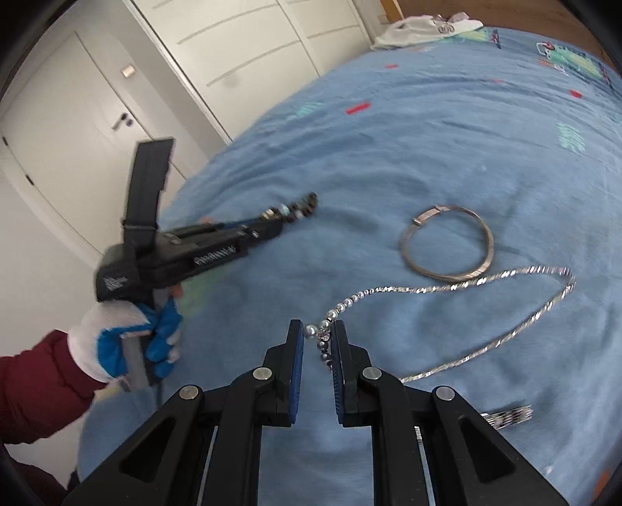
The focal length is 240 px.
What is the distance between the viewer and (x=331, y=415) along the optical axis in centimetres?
12.1

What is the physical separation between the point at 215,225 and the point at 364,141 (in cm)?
19.4

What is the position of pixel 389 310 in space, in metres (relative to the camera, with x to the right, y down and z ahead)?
(0.045, 0.028, 0.141)

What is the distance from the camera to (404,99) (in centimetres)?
29.5

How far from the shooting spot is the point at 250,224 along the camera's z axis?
200 millimetres

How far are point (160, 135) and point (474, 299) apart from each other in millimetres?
1763

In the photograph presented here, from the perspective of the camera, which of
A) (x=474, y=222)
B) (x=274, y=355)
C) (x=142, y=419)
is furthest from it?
(x=142, y=419)

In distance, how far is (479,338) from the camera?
0.104 metres

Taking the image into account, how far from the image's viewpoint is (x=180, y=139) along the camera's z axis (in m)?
1.271

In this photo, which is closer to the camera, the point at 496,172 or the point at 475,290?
the point at 475,290

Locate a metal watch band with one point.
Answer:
(509,417)

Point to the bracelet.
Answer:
(305,204)

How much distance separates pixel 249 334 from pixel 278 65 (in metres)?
1.358

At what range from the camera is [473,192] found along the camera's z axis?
15.5 cm

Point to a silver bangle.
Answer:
(447, 277)

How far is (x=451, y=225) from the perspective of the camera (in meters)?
0.152

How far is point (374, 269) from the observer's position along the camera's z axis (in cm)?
16.3

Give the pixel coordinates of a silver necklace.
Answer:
(389,290)

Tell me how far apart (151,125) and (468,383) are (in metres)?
1.797

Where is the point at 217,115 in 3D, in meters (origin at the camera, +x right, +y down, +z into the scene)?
(-0.461, -0.697, 0.890)

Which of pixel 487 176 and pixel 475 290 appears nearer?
pixel 475 290
